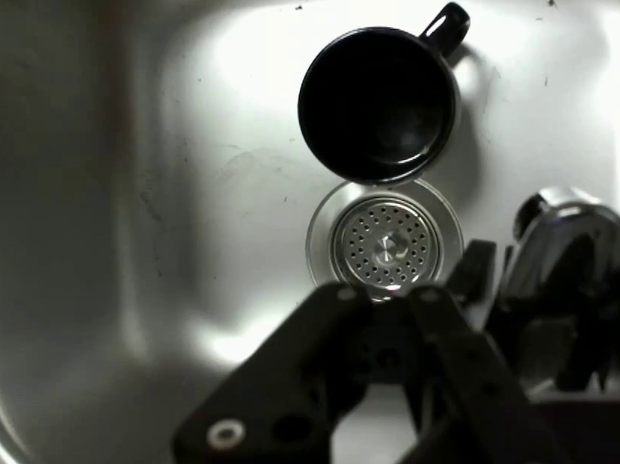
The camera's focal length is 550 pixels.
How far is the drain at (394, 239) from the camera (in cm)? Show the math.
True size ≈ 12.4 cm
Opposite edges: (307, 243), (461, 237)
Size in pixels = √((461 − 307)² + (243 − 237)²) = 154 px
Distance from the camera = focal length × true size / size in pixels = 550 × 12.4 / 154 = 44.3 cm
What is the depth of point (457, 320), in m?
0.116
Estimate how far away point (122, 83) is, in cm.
41.0
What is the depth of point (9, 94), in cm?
32.0
